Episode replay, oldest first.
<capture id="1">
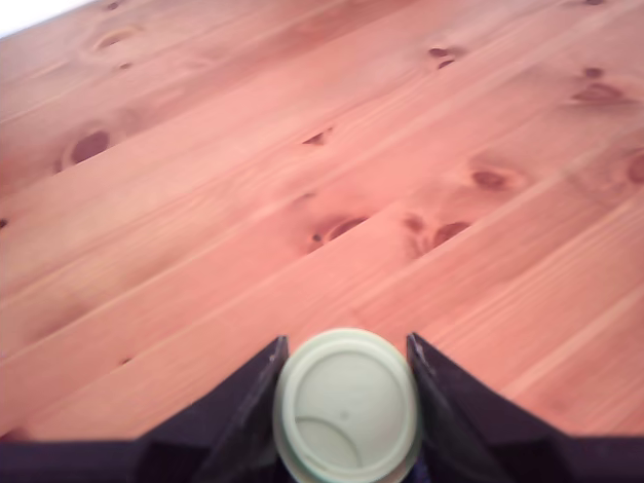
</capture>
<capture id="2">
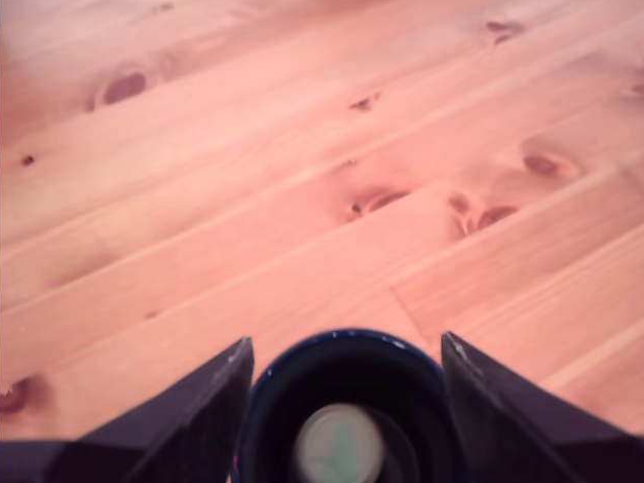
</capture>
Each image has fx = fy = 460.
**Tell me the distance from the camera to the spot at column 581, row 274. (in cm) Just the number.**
28

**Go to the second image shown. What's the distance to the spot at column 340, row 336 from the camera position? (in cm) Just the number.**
17

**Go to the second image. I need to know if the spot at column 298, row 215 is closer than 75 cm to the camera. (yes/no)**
Yes.

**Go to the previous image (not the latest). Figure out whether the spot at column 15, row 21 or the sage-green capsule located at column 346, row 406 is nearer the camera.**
sage-green capsule located at column 346, row 406

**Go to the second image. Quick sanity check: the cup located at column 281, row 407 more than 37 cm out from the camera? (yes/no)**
No.

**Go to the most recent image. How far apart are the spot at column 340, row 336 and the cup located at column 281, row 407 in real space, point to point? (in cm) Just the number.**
4

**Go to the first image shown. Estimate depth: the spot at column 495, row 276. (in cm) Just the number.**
30

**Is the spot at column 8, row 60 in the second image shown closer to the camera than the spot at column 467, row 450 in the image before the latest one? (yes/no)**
No.

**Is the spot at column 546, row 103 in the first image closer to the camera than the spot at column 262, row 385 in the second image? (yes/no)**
No.

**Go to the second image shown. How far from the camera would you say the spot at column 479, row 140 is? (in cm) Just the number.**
34

